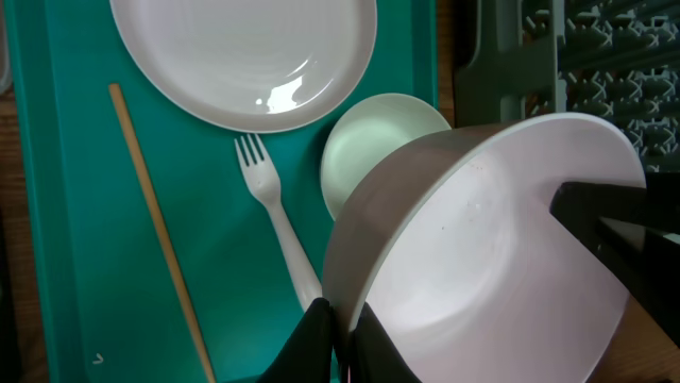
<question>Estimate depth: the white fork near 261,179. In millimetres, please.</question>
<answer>270mm</answer>
